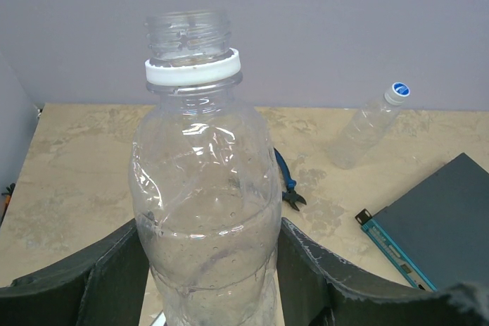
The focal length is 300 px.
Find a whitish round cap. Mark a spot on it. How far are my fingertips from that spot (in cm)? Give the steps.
Where the fingertips would meet: at (214, 220), depth ~ 14.8 cm
Whitish round cap: at (398, 91), depth ~ 47.2 cm
Ahead = object depth - fingertip depth = 47.2 - 14.8 = 32.4 cm
Right of the fingertips ~ 27.2 cm
Down from the fingertips ~ -14.7 cm
Straight-line distance = sqrt(ahead**2 + right**2 + down**2) = sqrt(32.4**2 + 27.2**2 + (-14.7)**2) = 44.8 cm
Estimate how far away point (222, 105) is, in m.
0.095
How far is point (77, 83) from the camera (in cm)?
63.7
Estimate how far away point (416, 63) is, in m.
0.640
